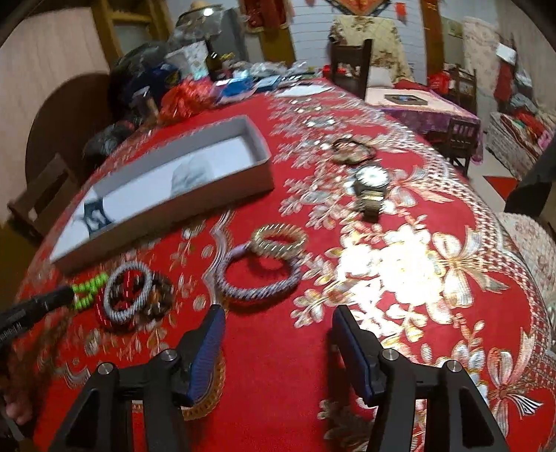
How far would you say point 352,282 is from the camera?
0.144 m

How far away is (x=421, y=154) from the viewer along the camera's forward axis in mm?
251

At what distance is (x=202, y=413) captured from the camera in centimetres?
9.5

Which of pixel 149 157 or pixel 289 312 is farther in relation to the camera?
pixel 149 157

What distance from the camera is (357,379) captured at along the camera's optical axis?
0.069 m

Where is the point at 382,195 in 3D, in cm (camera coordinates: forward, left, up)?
(19.4, -9.5, 3.0)

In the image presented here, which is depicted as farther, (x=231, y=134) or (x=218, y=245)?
(x=231, y=134)

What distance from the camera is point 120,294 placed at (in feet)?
0.538

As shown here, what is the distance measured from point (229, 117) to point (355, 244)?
49.7 cm

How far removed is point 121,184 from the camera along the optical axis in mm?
370

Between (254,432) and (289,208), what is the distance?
18.0 cm

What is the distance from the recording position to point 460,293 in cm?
11.7

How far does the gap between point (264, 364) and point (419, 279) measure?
0.117 metres

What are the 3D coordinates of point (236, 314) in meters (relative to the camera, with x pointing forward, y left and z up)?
(0.143, 0.028, -0.058)

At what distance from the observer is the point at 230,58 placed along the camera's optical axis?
138.6 cm

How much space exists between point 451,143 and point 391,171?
61.98 inches

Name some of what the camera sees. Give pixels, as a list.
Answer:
- purple woven bracelet [258,282]

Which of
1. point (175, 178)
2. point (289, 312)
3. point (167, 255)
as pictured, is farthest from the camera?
point (175, 178)
